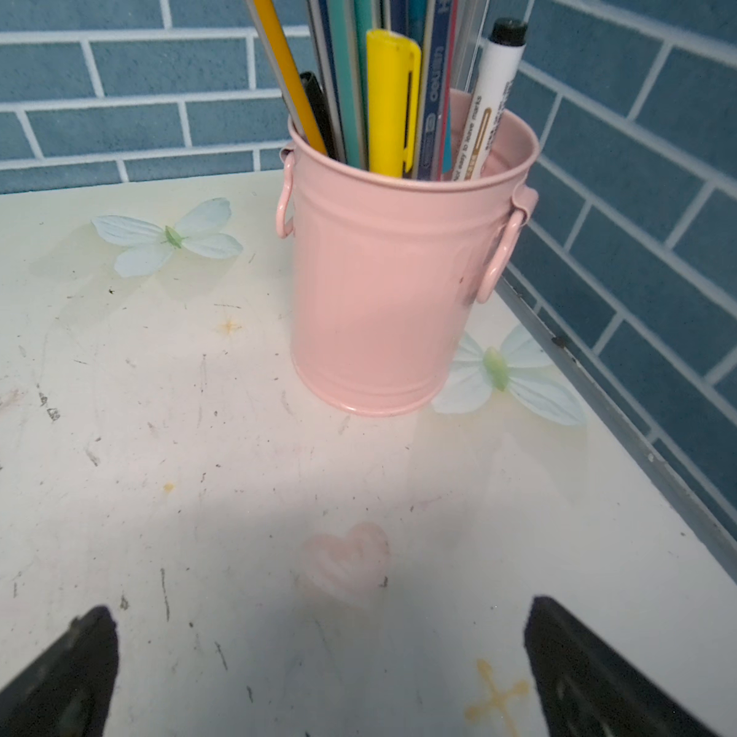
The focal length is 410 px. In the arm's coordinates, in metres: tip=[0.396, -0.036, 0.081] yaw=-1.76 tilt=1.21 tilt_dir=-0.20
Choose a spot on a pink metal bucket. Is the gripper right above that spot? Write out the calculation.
Pink metal bucket: at (405, 247)
Going straight down, the gripper lands at: (307, 680)
Error right in the picture ≈ 0.031 m
Error up in the picture ≈ 0.108 m
Picture right, in the arm's axes = (cos(yaw), sin(yaw)) = (cos(-1.76), sin(-1.76)) = (-0.188, -0.982)
Picture up, in the arm's axes = (-sin(yaw), cos(yaw)) = (0.982, -0.188)
Move = error right × picture right + error up × picture up = 0.031 × (-0.188, -0.982) + 0.108 × (0.982, -0.188) = (0.100, -0.051) m
Goal = tip + move = (0.396, -0.036) + (0.100, -0.051) = (0.496, -0.087) m
Length of the move = √(0.100² + (-0.051)²) = 0.112 m
Lined up (within 0.02 m)? 0.112 ≥ 0.02, so no
